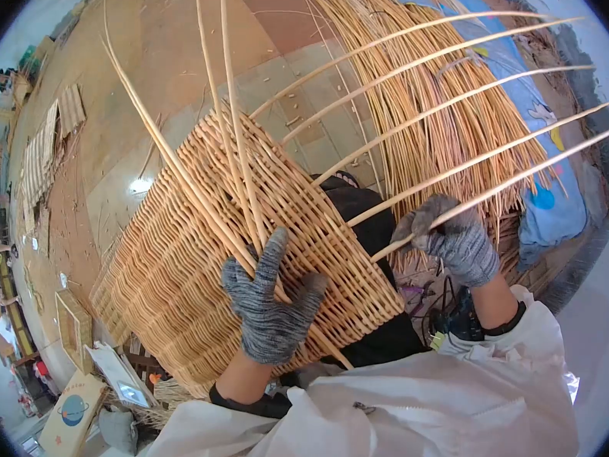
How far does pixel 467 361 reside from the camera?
224mm

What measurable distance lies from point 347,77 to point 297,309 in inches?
29.98

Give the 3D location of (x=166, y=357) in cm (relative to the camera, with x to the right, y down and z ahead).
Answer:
(-28.0, 25.8, 36.8)

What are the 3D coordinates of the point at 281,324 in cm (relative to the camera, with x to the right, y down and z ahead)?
(-2.3, 9.3, 21.9)

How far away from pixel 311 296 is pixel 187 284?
190 mm

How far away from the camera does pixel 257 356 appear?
22.4 cm

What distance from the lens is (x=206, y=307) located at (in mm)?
308

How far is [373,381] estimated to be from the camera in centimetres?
21.8

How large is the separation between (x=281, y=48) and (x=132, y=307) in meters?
0.913

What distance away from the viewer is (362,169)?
2.299ft

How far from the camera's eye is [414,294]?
0.683 m

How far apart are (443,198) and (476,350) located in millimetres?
212

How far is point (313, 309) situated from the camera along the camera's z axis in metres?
0.230

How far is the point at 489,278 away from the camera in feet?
0.636

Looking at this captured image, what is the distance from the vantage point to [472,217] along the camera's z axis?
197 millimetres

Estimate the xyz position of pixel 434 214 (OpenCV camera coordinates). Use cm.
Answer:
(12.7, -1.5, 20.7)

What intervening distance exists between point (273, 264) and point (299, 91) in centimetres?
68.1
